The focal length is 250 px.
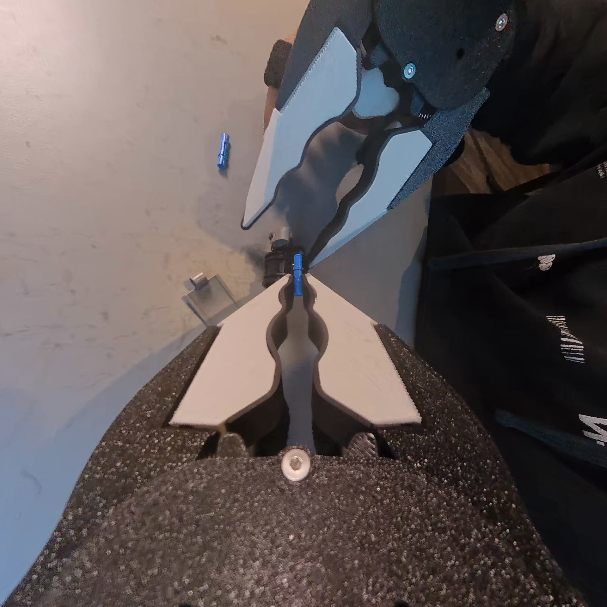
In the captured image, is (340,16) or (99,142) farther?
(99,142)

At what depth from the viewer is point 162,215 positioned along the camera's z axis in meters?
0.149

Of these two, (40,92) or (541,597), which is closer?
(541,597)

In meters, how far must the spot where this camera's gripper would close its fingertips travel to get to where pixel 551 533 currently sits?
0.218

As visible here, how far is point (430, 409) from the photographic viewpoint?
67mm

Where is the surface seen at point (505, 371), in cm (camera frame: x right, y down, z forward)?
(14.9, 5.1, 18.8)

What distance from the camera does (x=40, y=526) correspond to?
110 mm

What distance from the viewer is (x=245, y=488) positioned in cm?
4.9

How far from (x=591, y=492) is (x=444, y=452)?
0.573 feet

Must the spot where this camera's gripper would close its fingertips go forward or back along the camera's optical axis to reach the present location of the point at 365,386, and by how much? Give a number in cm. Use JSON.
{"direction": "back", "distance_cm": 7.9}

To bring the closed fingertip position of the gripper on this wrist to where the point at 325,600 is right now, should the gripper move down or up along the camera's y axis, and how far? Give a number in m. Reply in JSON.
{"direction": "down", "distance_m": 0.058}

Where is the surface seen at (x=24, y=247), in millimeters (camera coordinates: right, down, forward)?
(-128, -26, 117)

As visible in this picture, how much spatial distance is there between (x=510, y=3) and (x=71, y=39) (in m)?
0.214

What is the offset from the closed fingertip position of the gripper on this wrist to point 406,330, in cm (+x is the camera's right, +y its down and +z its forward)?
(10.4, 4.2, 10.5)

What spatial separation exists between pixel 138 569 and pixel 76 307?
0.416 ft

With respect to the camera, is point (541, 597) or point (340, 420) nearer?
point (541, 597)

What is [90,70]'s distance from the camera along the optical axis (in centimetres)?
13.7

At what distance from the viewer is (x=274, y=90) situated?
0.171 meters

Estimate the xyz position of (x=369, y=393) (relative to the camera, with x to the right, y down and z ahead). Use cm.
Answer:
(1.8, 2.5, 7.1)

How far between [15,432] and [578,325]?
1.015 ft

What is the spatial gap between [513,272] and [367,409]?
0.698 ft

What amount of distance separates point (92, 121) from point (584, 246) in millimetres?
311

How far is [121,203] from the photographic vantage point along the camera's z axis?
139 mm

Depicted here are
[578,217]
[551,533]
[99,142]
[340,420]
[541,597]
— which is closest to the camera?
[541,597]

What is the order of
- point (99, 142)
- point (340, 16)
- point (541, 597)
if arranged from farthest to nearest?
1. point (99, 142)
2. point (340, 16)
3. point (541, 597)

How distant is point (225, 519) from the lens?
45mm

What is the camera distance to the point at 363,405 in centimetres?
6.8
